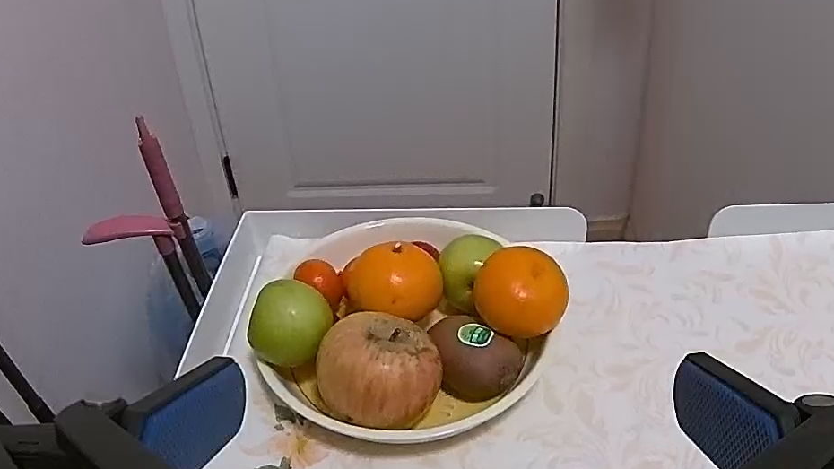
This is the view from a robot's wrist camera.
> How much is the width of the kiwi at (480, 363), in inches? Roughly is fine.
2 inches
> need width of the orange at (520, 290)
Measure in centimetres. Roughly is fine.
6 centimetres
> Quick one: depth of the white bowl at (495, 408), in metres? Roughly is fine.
0.37 metres
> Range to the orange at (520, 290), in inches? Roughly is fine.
16 inches
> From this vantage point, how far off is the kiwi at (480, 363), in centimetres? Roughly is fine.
39 centimetres
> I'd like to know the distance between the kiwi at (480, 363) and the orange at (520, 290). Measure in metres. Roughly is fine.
0.05 metres
